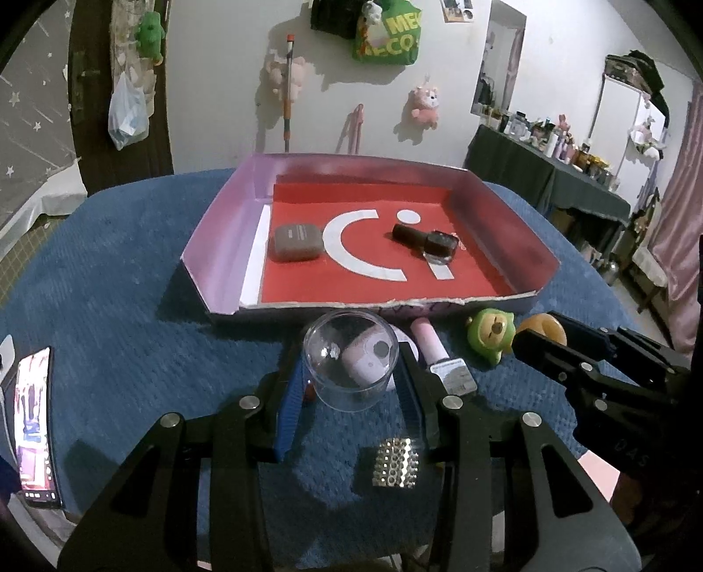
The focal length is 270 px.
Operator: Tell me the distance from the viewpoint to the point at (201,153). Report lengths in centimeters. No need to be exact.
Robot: It's about 124 centimeters away.
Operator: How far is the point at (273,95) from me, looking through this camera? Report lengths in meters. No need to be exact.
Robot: 1.11 meters.
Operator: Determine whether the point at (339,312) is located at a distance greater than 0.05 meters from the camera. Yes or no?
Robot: Yes
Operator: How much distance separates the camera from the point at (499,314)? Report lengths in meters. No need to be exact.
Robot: It's about 0.20 meters away.
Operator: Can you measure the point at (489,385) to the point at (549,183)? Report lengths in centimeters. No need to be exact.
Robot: It's about 125 centimeters.
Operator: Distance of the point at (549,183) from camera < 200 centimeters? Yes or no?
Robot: Yes
